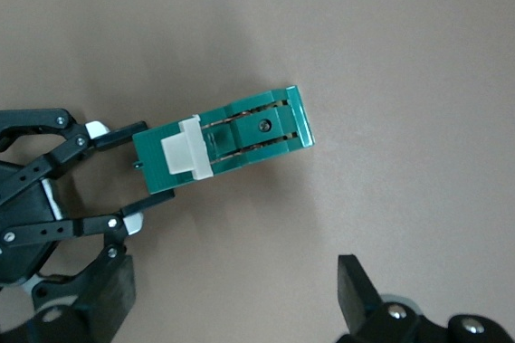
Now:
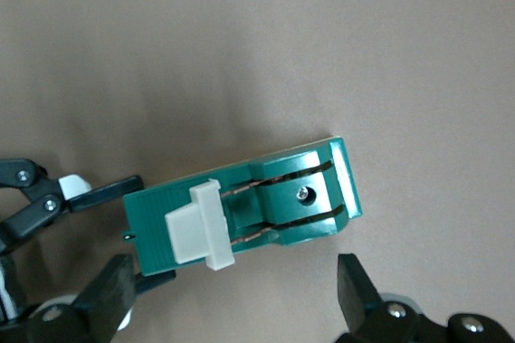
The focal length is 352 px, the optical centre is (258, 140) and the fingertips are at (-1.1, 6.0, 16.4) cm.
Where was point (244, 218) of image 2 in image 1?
[222, 147]
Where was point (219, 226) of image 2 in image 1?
[200, 148]
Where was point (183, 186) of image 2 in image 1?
[176, 124]
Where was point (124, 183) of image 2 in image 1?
[133, 126]
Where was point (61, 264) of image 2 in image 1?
[90, 194]
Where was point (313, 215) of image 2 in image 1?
[270, 139]
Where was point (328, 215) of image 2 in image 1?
[281, 139]
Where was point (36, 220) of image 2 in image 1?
[71, 152]
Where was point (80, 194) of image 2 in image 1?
[101, 134]
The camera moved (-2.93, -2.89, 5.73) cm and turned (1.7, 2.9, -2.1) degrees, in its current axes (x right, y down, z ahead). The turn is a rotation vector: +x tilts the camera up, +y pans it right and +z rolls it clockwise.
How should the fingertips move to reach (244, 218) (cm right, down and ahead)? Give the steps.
Match in image 1: (222, 147)
Lens distortion: small
Without the rotation = (222, 147) rotated by (-1.7, -2.9, 2.1) degrees = (203, 156)
Parallax in y = 156 - 218 = -62 px
Pixels from centre = 156 - 140 = 16 px
Depth = (focal length · move down - pixels from centre · move ahead) / parallax = (352 · (-2.89) - 16 · 5.73) / (-62) = (-1017.28 - 91.68) / (-62) = -1108.96 / (-62) = 17.9 cm
Right of the camera = (x - centre x) · depth / focal length = (244 - 258) · 17.9 / 352 = -0.7 cm
Down from the camera = (y - centre y) · depth / focal length = (218 - 140) · 17.9 / 352 = 4.0 cm
Offset = (right, down, depth) - fingertips = (-0.7, 4.0, 17.9) - (-1.1, 6.0, 16.4) = (0.4, -2.0, 1.5) cm
Between the fingers? no
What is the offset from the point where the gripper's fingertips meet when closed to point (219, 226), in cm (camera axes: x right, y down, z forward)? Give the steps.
Match in image 1: (200, 148)
Lens distortion: small
Without the rotation = (200, 148) rotated by (-1.7, -2.9, 2.1) degrees = (181, 156)
Parallax in y = 156 - 226 = -70 px
Pixels from centre = 156 - 140 = 16 px
Depth = (focal length · move down - pixels from centre · move ahead) / parallax = (352 · (-2.89) - 16 · 5.73) / (-70) = (-1017.28 - 91.68) / (-70) = -1108.96 / (-70) = 15.8 cm
Right of the camera = (x - centre x) · depth / focal length = (219 - 258) · 15.8 / 352 = -1.8 cm
Down from the camera = (y - centre y) · depth / focal length = (226 - 140) · 15.8 / 352 = 3.9 cm
Offset = (right, down, depth) - fingertips = (-1.8, 3.9, 15.8) - (-1.1, 6.0, 16.4) = (-0.7, -2.1, -0.6) cm
Between the fingers? no
